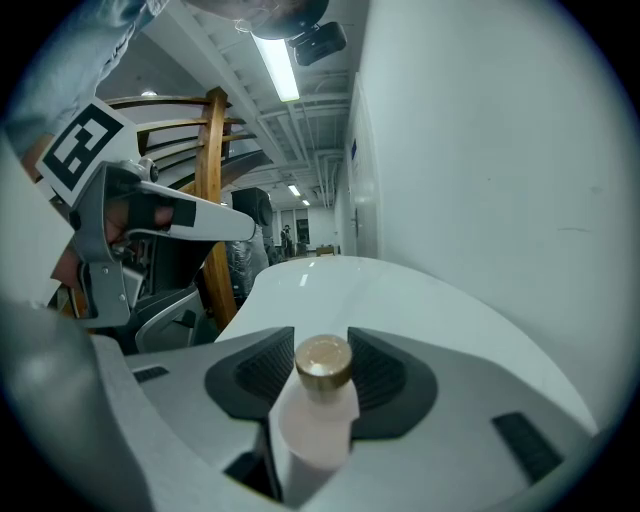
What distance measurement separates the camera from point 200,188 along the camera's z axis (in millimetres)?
861

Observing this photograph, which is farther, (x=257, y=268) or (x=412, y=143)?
(x=257, y=268)

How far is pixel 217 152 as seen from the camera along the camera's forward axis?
918 mm

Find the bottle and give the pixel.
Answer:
[319,400]

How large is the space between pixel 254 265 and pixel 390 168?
4.538 ft

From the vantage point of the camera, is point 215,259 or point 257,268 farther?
point 257,268

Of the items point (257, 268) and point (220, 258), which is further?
point (257, 268)

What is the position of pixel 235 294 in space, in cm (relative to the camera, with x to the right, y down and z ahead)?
(-78.1, 37.9, 124.0)

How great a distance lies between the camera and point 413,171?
44.6 cm

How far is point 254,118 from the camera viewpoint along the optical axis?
1137mm

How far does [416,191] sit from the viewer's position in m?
0.46

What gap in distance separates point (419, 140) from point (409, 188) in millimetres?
175

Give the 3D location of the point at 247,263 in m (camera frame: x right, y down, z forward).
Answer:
(-0.709, 0.102, 1.361)

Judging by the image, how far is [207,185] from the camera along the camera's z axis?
2.798 ft

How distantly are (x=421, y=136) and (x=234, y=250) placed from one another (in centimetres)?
150.5

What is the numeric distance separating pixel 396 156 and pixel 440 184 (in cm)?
28.0

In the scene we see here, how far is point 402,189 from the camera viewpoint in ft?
1.78

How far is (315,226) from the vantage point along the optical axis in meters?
2.70
